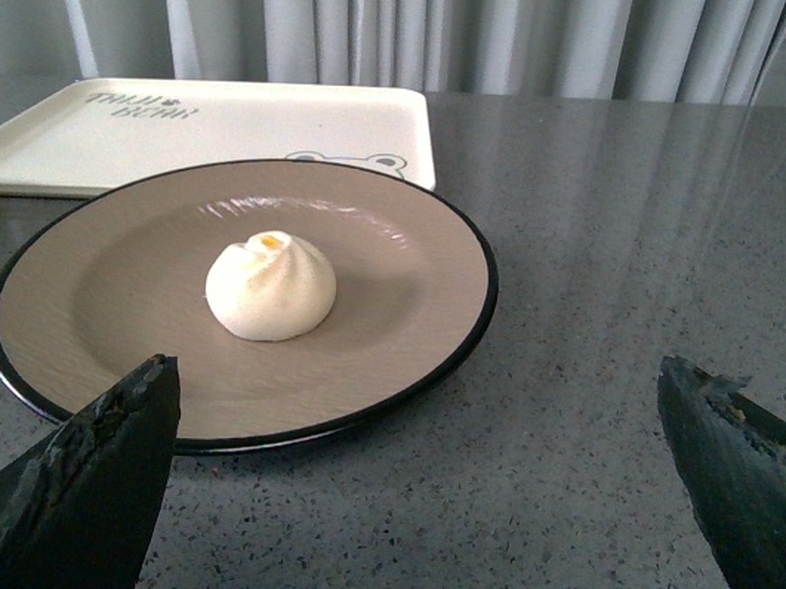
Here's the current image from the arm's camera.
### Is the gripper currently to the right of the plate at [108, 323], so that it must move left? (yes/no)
yes

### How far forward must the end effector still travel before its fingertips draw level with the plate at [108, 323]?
Something like 0.138 metres.

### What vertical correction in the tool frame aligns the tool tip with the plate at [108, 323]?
It's 0.098 metres down.

